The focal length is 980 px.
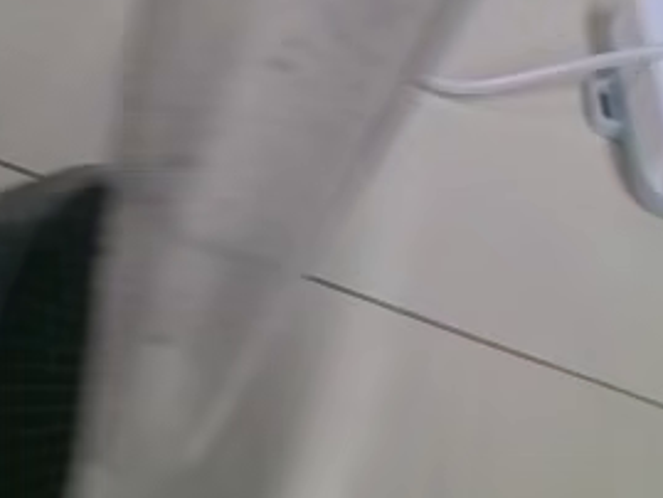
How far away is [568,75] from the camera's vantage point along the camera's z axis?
31.2cm

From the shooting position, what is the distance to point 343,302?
0.765ft

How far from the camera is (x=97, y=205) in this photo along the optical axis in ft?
0.303

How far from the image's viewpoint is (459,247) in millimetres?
256

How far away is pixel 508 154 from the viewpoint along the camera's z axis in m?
0.285

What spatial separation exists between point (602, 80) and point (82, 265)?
10.16 inches

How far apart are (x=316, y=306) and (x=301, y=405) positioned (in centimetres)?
2.6

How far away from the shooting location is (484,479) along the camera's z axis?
21.5cm

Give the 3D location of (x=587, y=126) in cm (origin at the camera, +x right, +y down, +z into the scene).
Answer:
(7.9, -3.8, 30.1)

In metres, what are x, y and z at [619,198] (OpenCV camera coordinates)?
(0.085, -0.015, 0.288)

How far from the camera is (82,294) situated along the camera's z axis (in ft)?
0.282

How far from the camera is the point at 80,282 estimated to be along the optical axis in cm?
8.6

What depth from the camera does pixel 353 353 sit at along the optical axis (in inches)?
8.87

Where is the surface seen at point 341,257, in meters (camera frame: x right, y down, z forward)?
(0.002, 0.002, 0.241)
